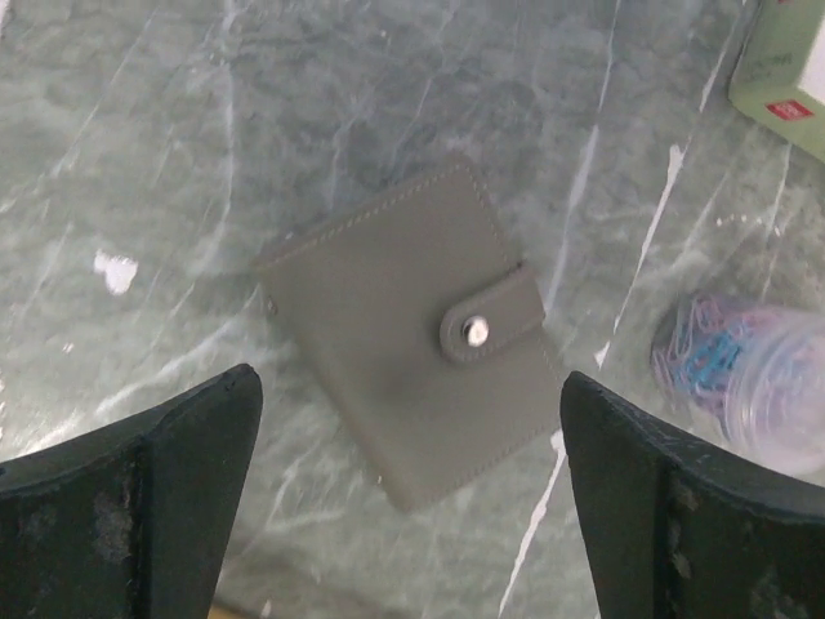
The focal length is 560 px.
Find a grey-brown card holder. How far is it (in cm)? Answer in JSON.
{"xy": [400, 286], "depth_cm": 17.8}
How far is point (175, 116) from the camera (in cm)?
16.6
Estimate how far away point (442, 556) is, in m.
0.228
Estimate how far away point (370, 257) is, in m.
0.173
